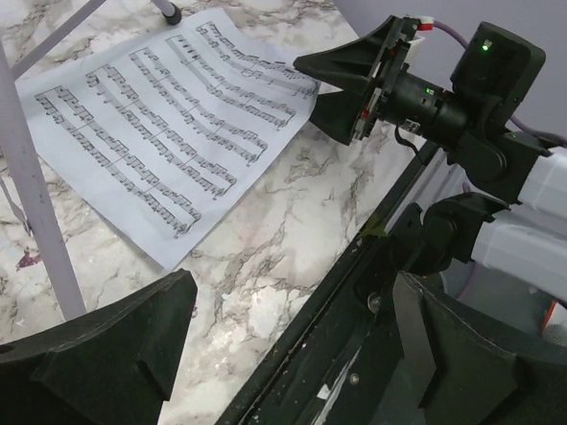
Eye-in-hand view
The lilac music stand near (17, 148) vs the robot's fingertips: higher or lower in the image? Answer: higher
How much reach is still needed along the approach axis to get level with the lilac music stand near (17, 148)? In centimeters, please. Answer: roughly 6.6 cm
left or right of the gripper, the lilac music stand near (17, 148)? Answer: left
